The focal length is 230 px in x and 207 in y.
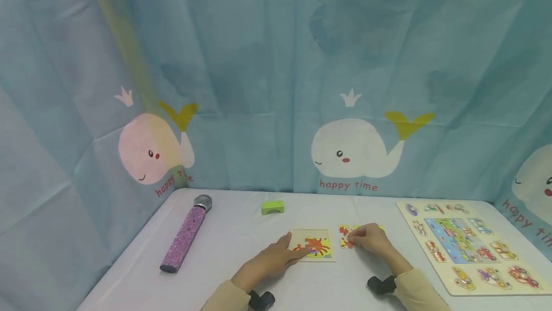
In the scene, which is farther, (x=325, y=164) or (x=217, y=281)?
(x=325, y=164)

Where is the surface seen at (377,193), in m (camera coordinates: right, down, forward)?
(0.327, 0.137, 0.723)

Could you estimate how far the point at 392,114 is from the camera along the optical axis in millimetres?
571

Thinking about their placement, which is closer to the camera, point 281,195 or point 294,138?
point 294,138

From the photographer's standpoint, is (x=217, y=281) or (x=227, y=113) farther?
(x=227, y=113)

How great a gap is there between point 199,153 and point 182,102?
16.4cm

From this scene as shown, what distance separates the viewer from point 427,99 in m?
0.54

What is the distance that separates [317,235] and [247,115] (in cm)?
38.9

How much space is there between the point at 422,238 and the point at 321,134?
0.40m

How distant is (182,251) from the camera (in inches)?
21.11

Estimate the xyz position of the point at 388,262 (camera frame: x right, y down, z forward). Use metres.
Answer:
(0.223, 0.237, 0.437)

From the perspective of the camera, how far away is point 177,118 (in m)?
0.64

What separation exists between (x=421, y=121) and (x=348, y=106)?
0.634 ft

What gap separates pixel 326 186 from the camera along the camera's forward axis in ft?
2.38

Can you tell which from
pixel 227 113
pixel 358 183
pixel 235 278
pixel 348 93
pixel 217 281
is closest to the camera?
pixel 235 278

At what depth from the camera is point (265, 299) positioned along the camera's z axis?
42.4cm

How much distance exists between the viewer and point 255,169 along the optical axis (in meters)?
0.72

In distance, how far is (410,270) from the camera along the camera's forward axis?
0.40 m

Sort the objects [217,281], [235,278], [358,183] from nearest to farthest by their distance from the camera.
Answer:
1. [235,278]
2. [217,281]
3. [358,183]

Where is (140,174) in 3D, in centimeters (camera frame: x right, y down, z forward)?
(-35.1, 5.6, 63.6)

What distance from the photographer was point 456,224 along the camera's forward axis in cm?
59.5

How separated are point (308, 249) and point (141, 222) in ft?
1.44

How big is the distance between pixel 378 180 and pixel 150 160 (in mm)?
659
